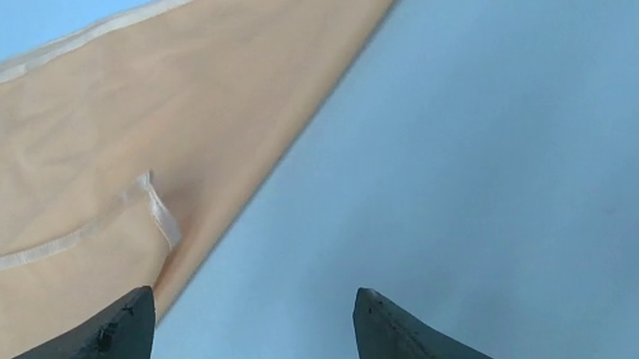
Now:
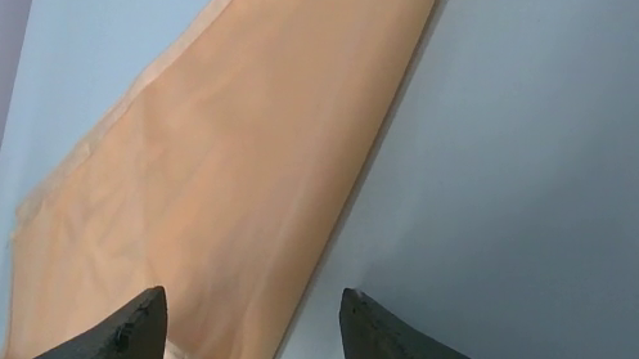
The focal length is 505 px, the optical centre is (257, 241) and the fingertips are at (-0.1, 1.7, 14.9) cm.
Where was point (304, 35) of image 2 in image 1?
[276, 34]
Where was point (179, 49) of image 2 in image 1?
[154, 11]
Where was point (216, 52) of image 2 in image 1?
[193, 24]
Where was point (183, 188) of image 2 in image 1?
[146, 118]
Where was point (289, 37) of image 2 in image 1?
[264, 33]
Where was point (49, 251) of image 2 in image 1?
out of view
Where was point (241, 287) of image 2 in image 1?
[203, 191]
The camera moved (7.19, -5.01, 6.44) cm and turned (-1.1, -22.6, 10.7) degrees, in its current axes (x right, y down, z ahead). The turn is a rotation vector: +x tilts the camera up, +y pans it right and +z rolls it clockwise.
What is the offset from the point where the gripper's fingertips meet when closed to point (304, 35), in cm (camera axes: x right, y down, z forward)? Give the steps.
Match in image 1: (276, 34)
Lens distortion: small
Without the rotation = (276, 34) rotated by (1.1, 22.6, -10.7) degrees = (444, -15)
Parallax in x = 444 - 304 = 140 px
Pixels from centre = 444 - 257 = 187 px
Depth = (focal length * move right - pixels from centre * move ahead) / parallax = (505 * 7.19 - 187 * 6.44) / 140 = (3630.95 - 1204.28) / 140 = 2426.67 / 140 = 17.3 cm
Right of the camera = (x - centre x) * depth / focal length = (304 - 257) * 17.3 / 505 = 1.6 cm
Down from the camera = (y - centre y) * depth / focal length = (35 - 241) * 17.3 / 505 = -7.1 cm
Offset = (right, down, depth) - fingertips = (1.6, -7.1, 17.3) - (-0.1, 1.7, 14.9) = (1.7, -8.8, 2.4) cm
Would closing now pinch that exact spot? no
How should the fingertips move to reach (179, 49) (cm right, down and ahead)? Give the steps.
Match in image 1: (154, 11)
Lens distortion: small
Without the rotation = (154, 11) rotated by (1.1, 22.6, -10.7) degrees = (313, 8)
Parallax in x = 313 - 179 = 134 px
Pixels from centre = 313 - 257 = 56 px
Depth = (focal length * move right - pixels from centre * move ahead) / parallax = (505 * 7.19 - 56 * 6.44) / 134 = (3630.95 - 360.64) / 134 = 3270.31 / 134 = 24.4 cm
Right of the camera = (x - centre x) * depth / focal length = (179 - 257) * 24.4 / 505 = -3.8 cm
Down from the camera = (y - centre y) * depth / focal length = (49 - 241) * 24.4 / 505 = -9.3 cm
Offset = (right, down, depth) - fingertips = (-3.8, -9.3, 24.4) - (-0.1, 1.7, 14.9) = (-3.7, -11.0, 9.5) cm
Would closing now pinch that exact spot? no
